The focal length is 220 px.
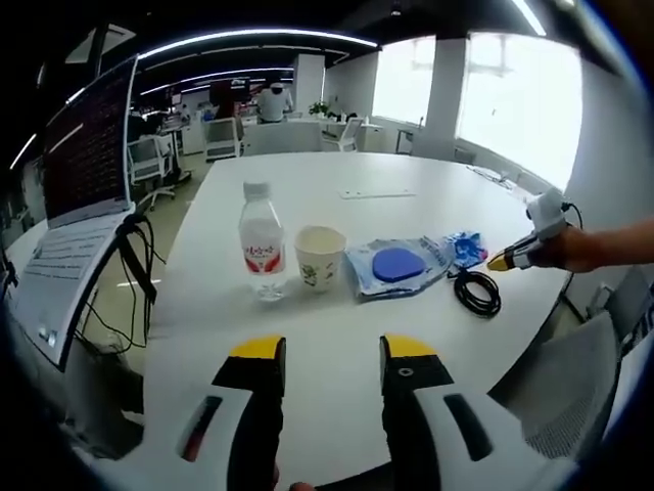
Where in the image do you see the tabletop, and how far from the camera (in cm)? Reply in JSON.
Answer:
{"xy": [337, 338], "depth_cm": 26.1}

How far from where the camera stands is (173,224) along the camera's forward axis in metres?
1.76

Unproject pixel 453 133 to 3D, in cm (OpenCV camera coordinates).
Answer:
(166.0, -152.8, 237.1)

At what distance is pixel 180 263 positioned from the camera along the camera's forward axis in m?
0.34

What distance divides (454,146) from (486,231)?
5.375ft

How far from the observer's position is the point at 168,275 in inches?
12.07

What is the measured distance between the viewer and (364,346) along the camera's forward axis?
0.25 metres

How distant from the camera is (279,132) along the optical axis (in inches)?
42.63

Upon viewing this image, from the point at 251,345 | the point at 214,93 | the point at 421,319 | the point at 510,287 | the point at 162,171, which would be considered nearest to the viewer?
the point at 251,345

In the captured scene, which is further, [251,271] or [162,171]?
[162,171]

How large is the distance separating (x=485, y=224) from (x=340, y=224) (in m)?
0.49

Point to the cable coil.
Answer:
[476, 292]

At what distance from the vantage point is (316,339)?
0.844 feet

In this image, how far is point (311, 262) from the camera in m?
0.28

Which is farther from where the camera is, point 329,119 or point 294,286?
point 329,119

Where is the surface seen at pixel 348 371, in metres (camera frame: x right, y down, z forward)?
(0.018, 0.151, 0.223)

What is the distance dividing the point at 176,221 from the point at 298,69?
5.12 metres

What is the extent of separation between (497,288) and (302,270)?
0.37 m

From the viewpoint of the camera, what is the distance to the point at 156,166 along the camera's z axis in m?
1.77
